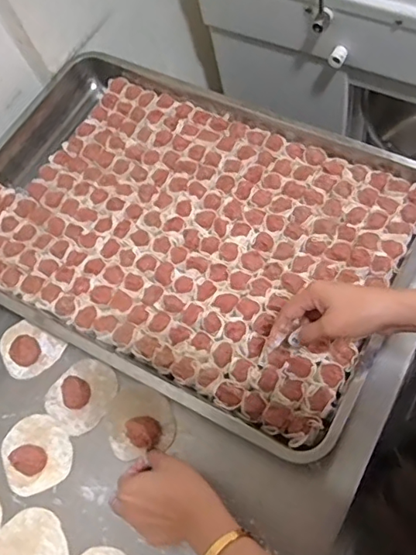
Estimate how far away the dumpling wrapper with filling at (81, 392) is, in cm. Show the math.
Edges: (112, 369), (58, 423)
True size ~ 8.9 cm
Apparent size = sqrt((112 - 58)**2 + (423 - 369)**2) = 76 px
Focal length ~ 530 px
Depth = focal length * true size / apparent size = 530 * 8.9 / 76 = 62.1 cm
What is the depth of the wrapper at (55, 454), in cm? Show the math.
Edges: (36, 414), (36, 494)
True size ~ 9.0 cm
Apparent size = 494 - 414 = 80 px
Depth = focal length * true size / apparent size = 530 * 9.0 / 80 = 59.6 cm
